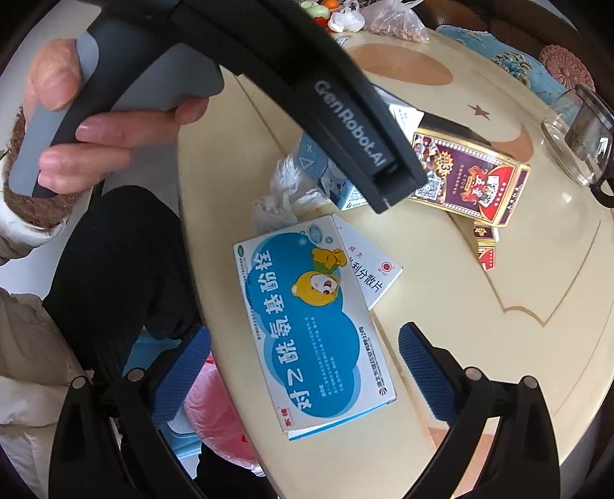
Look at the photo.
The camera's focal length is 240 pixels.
Question: Please estimate how far the spot at <299, 460> lies from the spot at <146, 308>. Report lengths in cm. Digits only.
Answer: 30

Question: Going by depth from the camera, is the spot at <230, 375> the nearer one relative to the spot at <146, 308>?
Answer: Yes

Question: Out of the spot at <322, 224> and the spot at <218, 413>, which is closer in?
Answer: spot at <322, 224>

Question: What is the distance between the camera and the spot at <359, 392> in cm? Digits only.
Answer: 10

Question: What's the z-distance of the spot at <241, 279> from the camera in cm? Digits only.
Answer: 13

